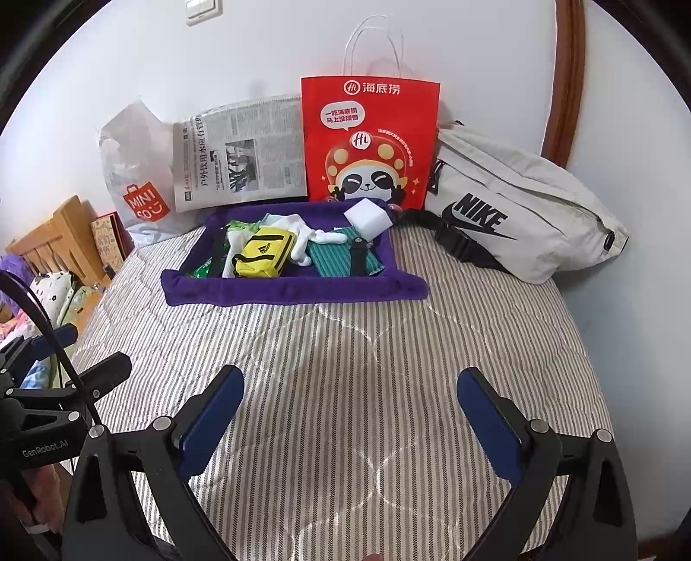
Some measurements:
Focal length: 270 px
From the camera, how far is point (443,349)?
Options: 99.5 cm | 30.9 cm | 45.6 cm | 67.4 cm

30.9 cm

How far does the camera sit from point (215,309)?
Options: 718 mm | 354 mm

354 mm

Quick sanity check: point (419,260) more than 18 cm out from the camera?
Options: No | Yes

Yes

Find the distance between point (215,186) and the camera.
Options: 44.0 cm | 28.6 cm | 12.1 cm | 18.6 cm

44.0 cm

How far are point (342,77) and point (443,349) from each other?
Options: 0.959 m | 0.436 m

0.436 m

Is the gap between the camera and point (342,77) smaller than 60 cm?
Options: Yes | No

Yes

